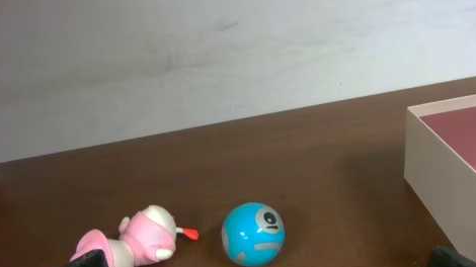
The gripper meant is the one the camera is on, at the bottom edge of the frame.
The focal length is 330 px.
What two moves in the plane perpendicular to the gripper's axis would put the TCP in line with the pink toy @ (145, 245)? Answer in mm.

left 123; down 153

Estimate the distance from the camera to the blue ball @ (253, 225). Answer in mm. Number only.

289

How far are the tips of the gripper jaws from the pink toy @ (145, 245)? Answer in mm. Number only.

264

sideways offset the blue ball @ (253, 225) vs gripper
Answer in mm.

left 15

